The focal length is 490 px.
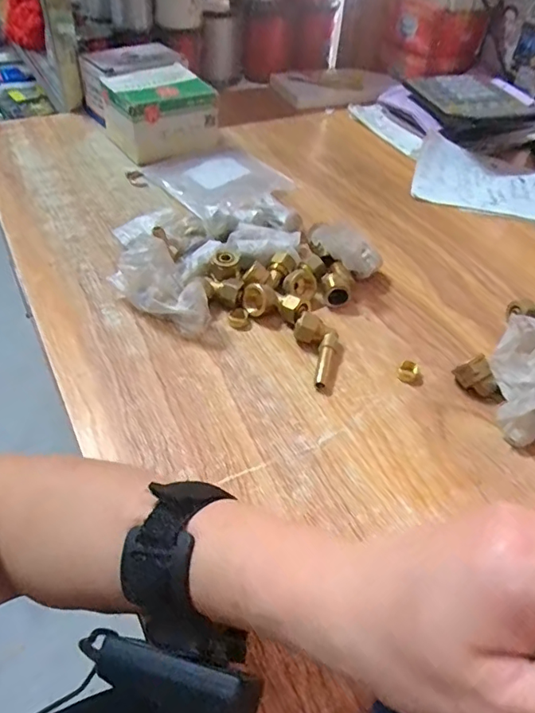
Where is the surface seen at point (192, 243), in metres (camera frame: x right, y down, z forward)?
(-0.072, -0.107, 0.471)

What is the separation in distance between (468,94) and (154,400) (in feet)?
2.122

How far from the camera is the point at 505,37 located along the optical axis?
76.9cm

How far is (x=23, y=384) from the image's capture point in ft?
5.159

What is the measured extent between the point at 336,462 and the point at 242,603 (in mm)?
161

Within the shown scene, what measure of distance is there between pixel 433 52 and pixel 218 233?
0.542 metres

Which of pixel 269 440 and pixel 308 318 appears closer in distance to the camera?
pixel 269 440

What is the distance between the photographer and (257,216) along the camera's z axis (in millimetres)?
497

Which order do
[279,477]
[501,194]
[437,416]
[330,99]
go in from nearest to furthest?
[279,477] < [437,416] < [501,194] < [330,99]

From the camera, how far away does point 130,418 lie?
34.9 cm

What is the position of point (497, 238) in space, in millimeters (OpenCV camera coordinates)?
(254, -131, 548)

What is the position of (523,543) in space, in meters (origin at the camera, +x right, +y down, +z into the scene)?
(0.070, 0.052, 0.136)

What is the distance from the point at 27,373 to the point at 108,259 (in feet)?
4.124

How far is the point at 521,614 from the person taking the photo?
0.130 metres

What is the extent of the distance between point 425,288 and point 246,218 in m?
0.190

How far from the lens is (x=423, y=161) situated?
641 millimetres

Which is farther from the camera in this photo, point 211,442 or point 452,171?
point 452,171

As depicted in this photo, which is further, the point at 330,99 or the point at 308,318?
the point at 330,99

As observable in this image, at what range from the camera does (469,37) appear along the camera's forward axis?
785 mm

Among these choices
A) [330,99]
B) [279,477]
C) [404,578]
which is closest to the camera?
[404,578]

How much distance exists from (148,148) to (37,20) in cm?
44.5

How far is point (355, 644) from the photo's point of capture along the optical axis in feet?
0.502

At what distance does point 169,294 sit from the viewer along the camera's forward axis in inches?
15.99
